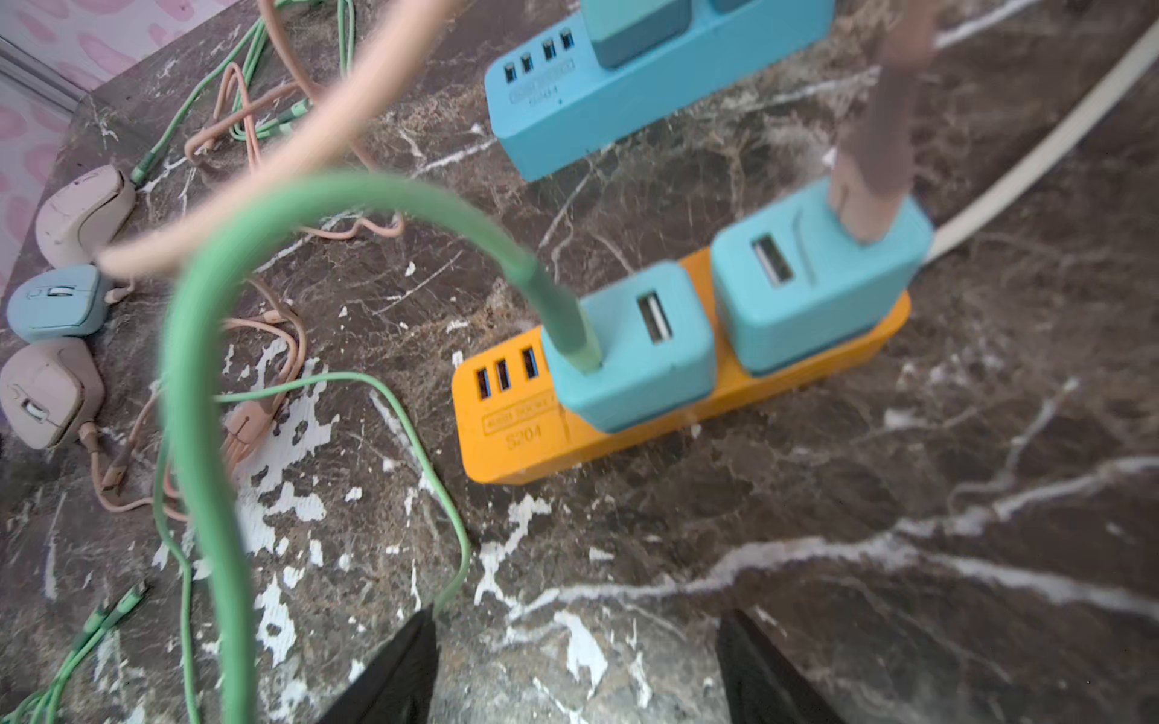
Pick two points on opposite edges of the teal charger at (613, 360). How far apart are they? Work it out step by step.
Actual size: about 3.9 cm
Edge pixels: (555, 387), (707, 318)
Size in pixels = sqrt((707 - 555)^2 + (387 - 318)^2) = 167 px
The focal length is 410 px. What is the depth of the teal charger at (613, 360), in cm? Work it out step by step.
Distance = focal length * actual size / size in pixels = 410 * 3.9 / 167 = 9.6 cm
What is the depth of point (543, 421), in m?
0.152
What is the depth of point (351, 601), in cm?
19.9
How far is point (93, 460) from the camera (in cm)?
29.9
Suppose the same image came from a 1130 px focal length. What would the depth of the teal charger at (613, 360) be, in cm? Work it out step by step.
Distance = focal length * actual size / size in pixels = 1130 * 3.9 / 167 = 26.4 cm
